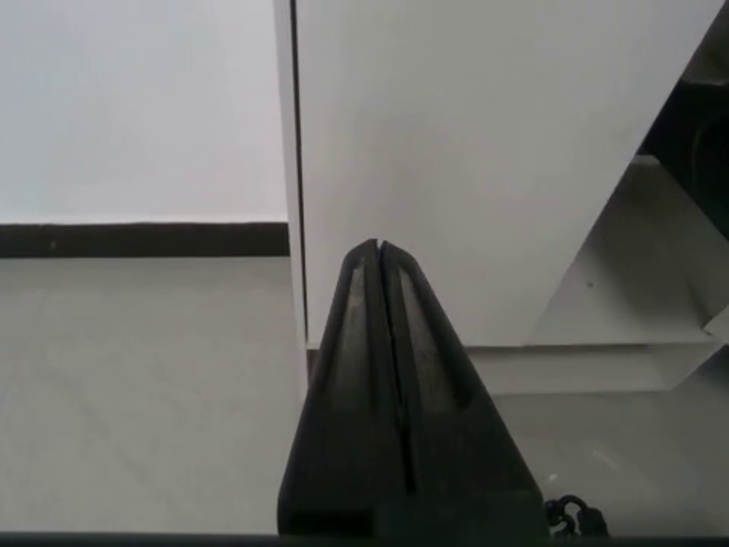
Pick the farther one: the spot at [278, 395] or the spot at [579, 158].
[1] the spot at [579, 158]
[2] the spot at [278, 395]
=> 2
Give me the depth of the spot at [231, 455].
[1] 23 centimetres
[2] 55 centimetres
[3] 85 centimetres
[4] 36 centimetres
=> 2
What's the distance to the spot at [530, 330] from the camera position?
[1] 16 centimetres
[2] 9 centimetres
[3] 49 centimetres
[4] 28 centimetres
=> 3
From where this photo was taken, how far away is the spot at [649, 93]?
[1] 62 centimetres
[2] 126 centimetres
[3] 30 centimetres
[4] 15 centimetres
=> 3
What depth would a depth sensor at the camera report for the spot at [321, 105]?
[1] 50 centimetres
[2] 10 centimetres
[3] 17 centimetres
[4] 29 centimetres
=> 4
Tell me if the spot at [23, 442] is beyond 100 centimetres from the camera.
[1] Yes
[2] No
=> 2
